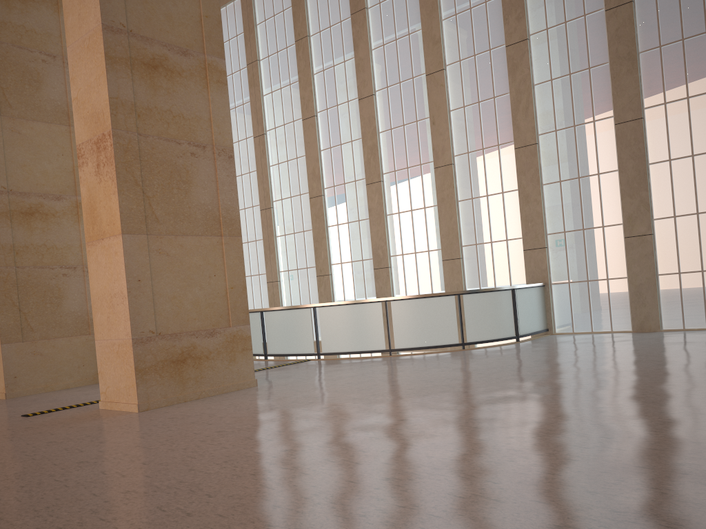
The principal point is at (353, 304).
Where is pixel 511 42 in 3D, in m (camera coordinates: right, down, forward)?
(5.38, -8.93, 20.76)

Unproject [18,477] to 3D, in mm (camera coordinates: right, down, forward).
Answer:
(-4194, 2177, 7660)

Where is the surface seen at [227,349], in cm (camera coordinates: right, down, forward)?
(-283, 102, 1374)

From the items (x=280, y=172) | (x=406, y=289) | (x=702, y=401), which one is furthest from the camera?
(x=280, y=172)

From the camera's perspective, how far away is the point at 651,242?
18.4 m

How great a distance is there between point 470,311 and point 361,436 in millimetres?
10701

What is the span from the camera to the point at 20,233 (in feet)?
55.2

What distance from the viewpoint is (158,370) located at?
12390 mm

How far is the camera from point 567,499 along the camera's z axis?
520 cm

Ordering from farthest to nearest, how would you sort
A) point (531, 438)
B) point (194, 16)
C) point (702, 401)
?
point (194, 16) > point (702, 401) > point (531, 438)

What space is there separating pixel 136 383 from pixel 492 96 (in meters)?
15.9

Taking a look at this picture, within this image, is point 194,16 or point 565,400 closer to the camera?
point 565,400

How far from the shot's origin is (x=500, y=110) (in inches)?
840

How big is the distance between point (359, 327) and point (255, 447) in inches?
417

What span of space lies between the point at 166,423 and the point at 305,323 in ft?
30.3

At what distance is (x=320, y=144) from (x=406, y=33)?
19.2 ft

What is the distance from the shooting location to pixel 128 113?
12228 mm

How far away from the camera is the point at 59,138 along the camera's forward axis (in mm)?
17804

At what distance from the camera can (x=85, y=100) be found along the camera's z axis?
1249 cm

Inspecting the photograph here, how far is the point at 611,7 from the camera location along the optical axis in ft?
61.2

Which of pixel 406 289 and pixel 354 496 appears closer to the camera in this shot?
pixel 354 496

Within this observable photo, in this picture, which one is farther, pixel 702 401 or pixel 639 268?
pixel 639 268

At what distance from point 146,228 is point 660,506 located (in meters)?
10.6
